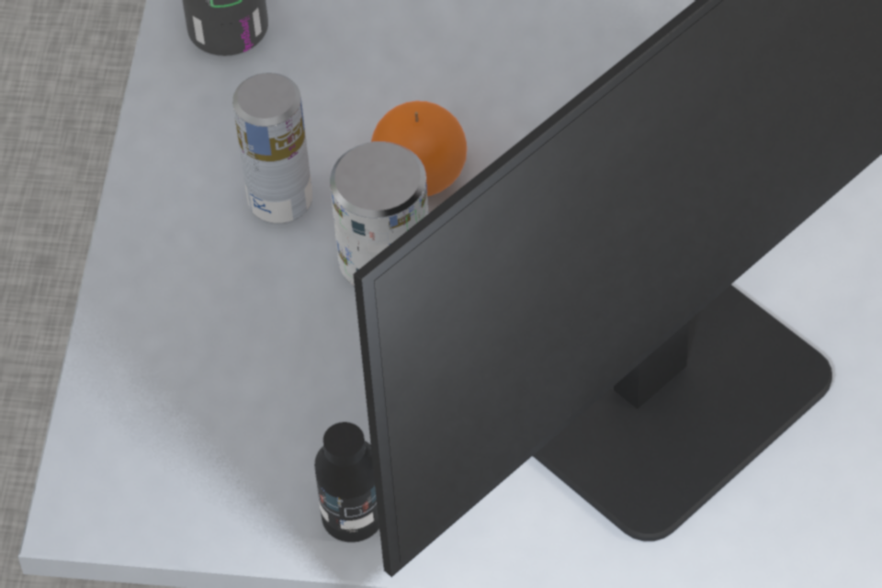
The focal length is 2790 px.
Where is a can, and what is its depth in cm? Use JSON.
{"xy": [273, 147], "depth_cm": 216.6}
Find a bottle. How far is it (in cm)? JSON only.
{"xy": [346, 484], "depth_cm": 201.5}
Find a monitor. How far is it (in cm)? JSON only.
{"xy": [620, 278], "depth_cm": 193.2}
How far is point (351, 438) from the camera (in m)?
2.005
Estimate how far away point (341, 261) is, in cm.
220.1
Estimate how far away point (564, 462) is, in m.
2.101
